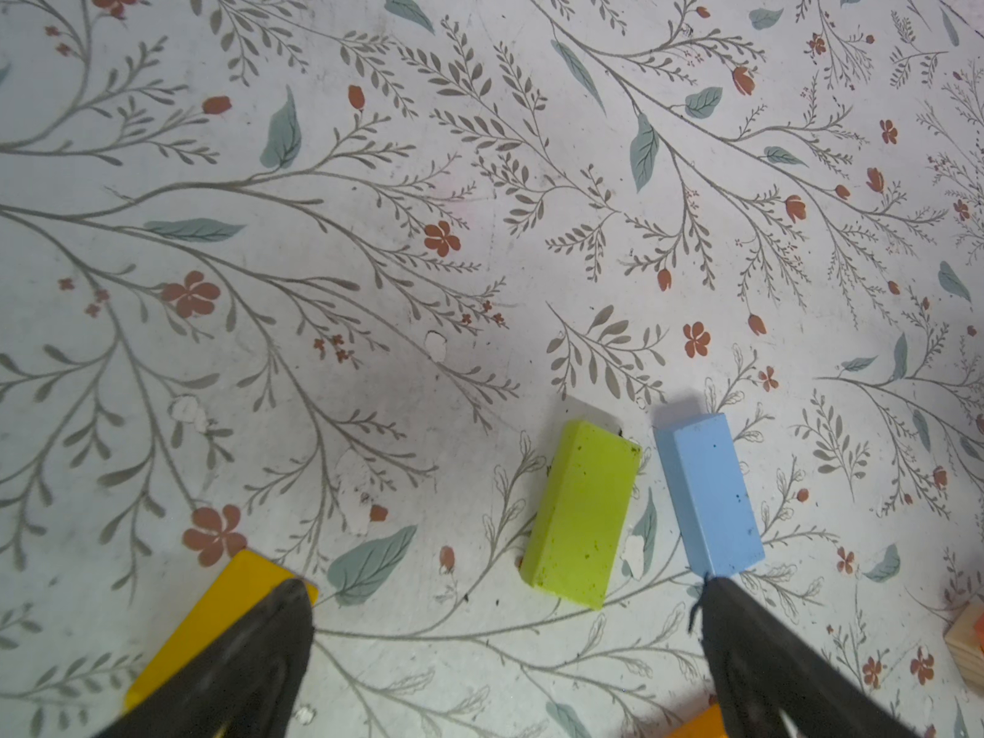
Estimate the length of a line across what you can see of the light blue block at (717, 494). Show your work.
Real span ~ 3.2 cm
Edge pixels: (674, 507), (745, 487)
Span in the image = sqrt((745 - 674)**2 + (507 - 487)**2) = 74 px
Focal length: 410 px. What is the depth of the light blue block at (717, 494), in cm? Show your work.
Depth = focal length * real span / span in the image = 410 * 3.2 / 74 = 17.7 cm
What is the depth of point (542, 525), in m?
0.159
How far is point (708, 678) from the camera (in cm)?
17.9
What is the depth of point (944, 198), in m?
0.276
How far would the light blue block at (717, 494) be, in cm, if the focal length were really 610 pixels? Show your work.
Depth = focal length * real span / span in the image = 610 * 3.2 / 74 = 26.4 cm
